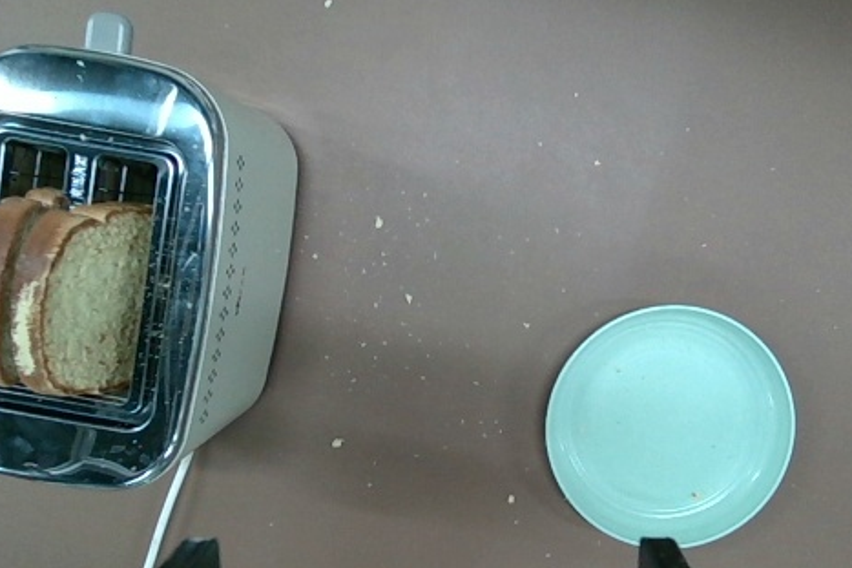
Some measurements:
Input: To tow the toaster at pixel (99, 123) toward the nearer side edge of the picture, do you pull it right?
Output: no
Input: If the camera pans right, does the toaster at pixel (99, 123) leave the frame earlier or later than whatever is at the centre right now?
Output: earlier
Input: Suppose the slice at pixel (79, 278) gets nudged to the right in the picture; would it end up more centred?
Output: yes
Input: If I poke the slice at pixel (79, 278) on its right side, will it slide toward the centre of the photo?
Output: no
